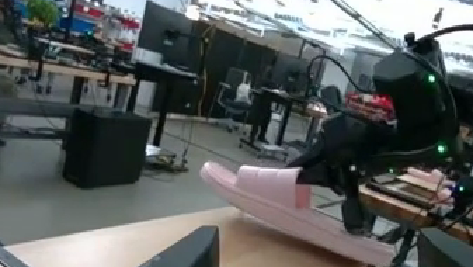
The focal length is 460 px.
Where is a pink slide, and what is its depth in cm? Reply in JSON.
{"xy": [263, 190], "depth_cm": 53.1}
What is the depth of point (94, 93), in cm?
388.7
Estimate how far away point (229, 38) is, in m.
4.851
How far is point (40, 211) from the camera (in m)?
2.785
